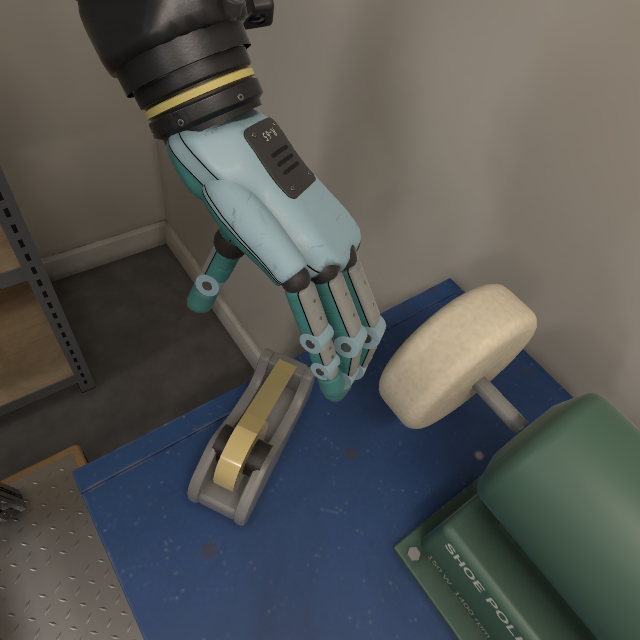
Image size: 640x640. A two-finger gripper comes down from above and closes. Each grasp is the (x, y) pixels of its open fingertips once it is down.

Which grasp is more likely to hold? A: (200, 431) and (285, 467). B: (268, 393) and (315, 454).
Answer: A

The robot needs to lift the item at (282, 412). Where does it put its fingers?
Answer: [[219, 408], [293, 443]]

